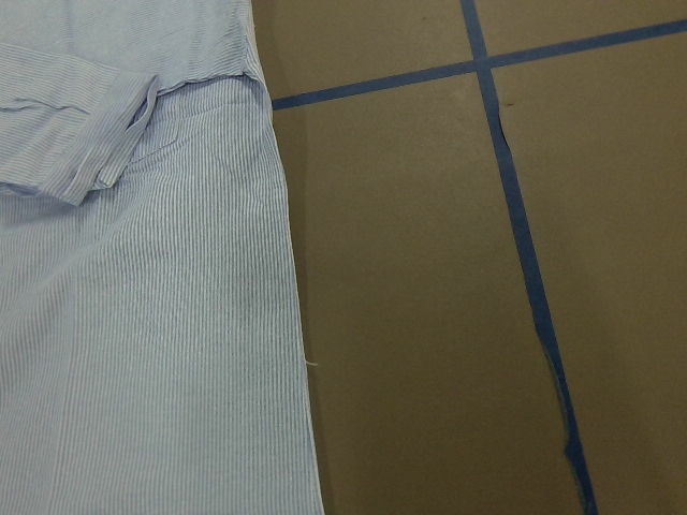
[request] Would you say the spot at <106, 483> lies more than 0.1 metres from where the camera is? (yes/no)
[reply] Yes.
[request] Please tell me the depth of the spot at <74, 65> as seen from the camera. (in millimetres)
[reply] The depth of the spot at <74, 65> is 409 millimetres.
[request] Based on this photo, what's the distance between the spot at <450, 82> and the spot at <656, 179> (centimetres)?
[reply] Between the spot at <450, 82> and the spot at <656, 179>, the distance is 14.6 centimetres.
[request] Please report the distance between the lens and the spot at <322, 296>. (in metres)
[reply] The camera sees the spot at <322, 296> at a depth of 0.311 metres.
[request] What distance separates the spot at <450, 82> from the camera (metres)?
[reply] From the viewpoint of this photo, the spot at <450, 82> is 0.350 metres away.
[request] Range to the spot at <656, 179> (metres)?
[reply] The estimated depth of the spot at <656, 179> from the camera is 0.300 metres.
